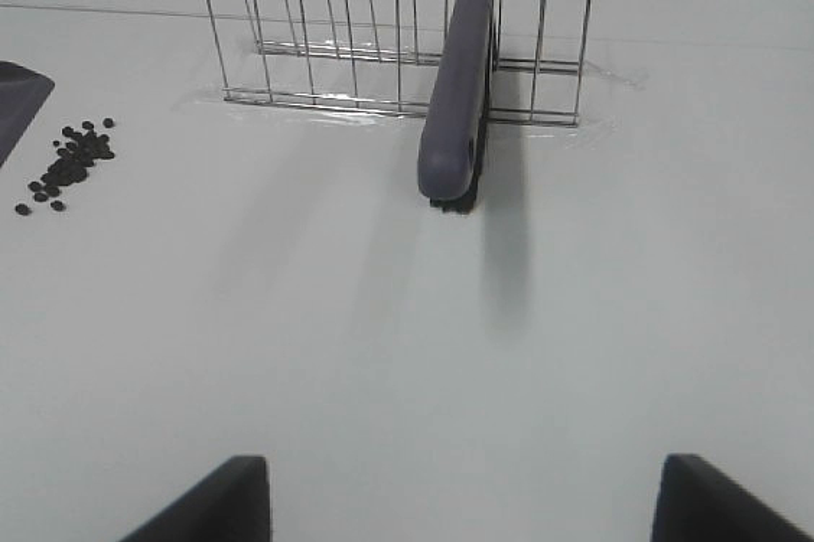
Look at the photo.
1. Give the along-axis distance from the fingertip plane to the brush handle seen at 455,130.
278 millimetres
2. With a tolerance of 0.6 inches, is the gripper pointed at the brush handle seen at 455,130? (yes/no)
No
